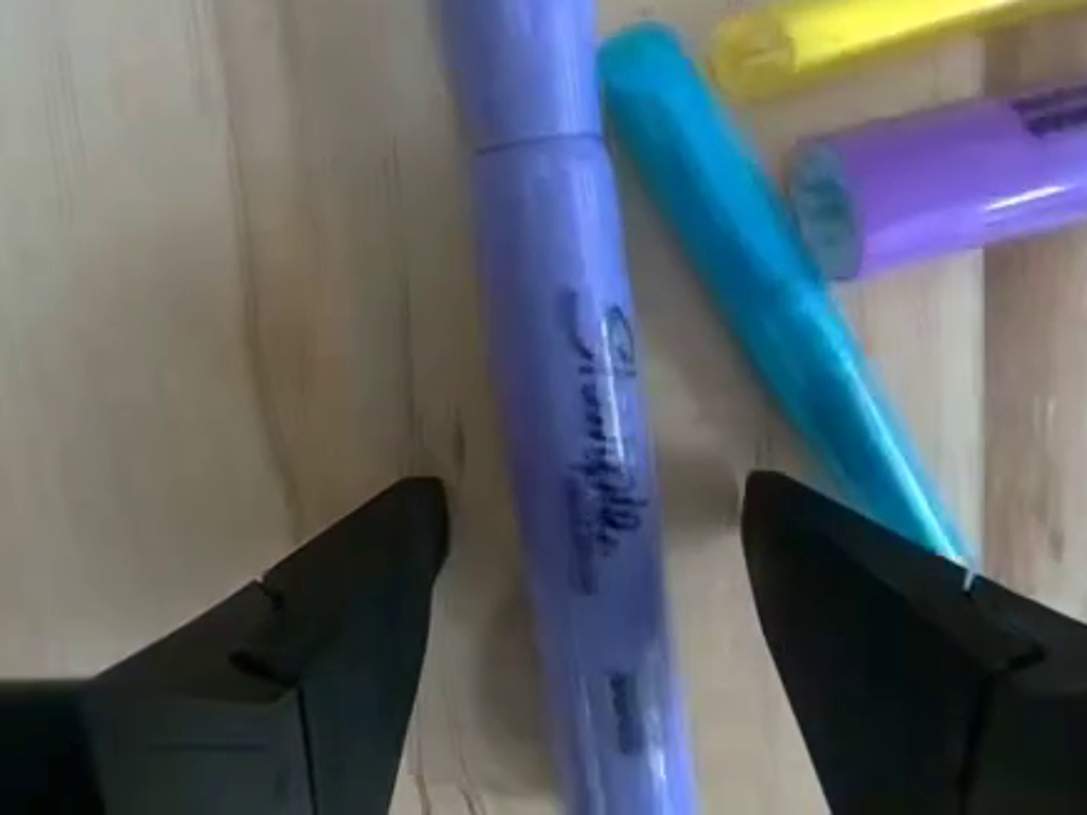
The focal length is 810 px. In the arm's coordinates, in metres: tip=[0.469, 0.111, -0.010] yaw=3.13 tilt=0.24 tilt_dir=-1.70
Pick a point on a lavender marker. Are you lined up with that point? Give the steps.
Lavender marker: at (554, 392)
Going straight down, the gripper lands at: (598, 508)
Gap right in the image ~ -0.007 m
Gap up in the image ~ 0.019 m
Image right, in the arm's axes = (cos(yaw), sin(yaw)) = (cos(3.13), sin(3.13)) = (-1.000, 0.012)
Image up, in the arm's axes = (-sin(yaw), cos(yaw)) = (-0.012, -1.000)
Move = gap right * image right + gap up * image up = -0.007 * (-1.000, 0.012) + 0.019 * (-0.012, -1.000) = (0.007, -0.019) m
Goal = tip + move = (0.469, 0.111) + (0.007, -0.019) = (0.476, 0.092) m
Distance to move = sqrt(0.007**2 + (-0.019)**2) = 0.02025 m
Lined up (within 0.02 m)? 0.02025 >= 0.02, so no
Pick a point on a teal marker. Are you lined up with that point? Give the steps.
Teal marker: at (756, 292)
Going straight down, the gripper lands at: (598, 508)
Gap right in the image ~ 0.017 m
Gap up in the image ~ 0.029 m
Image right, in the arm's axes = (cos(yaw), sin(yaw)) = (cos(3.13), sin(3.13)) = (-1.000, 0.012)
Image up, in the arm's axes = (-sin(yaw), cos(yaw)) = (-0.012, -1.000)
Move = gap right * image right + gap up * image up = 0.017 * (-1.000, 0.012) + 0.029 * (-0.012, -1.000) = (-0.017, -0.029) m
Goal = tip + move = (0.469, 0.111) + (-0.017, -0.029) = (0.452, 0.082) m
Distance to move = sqrt((-0.017)**2 + (-0.029)**2) = 0.034 m
Lined up (within 0.02 m)? 0.034 >= 0.02, so no
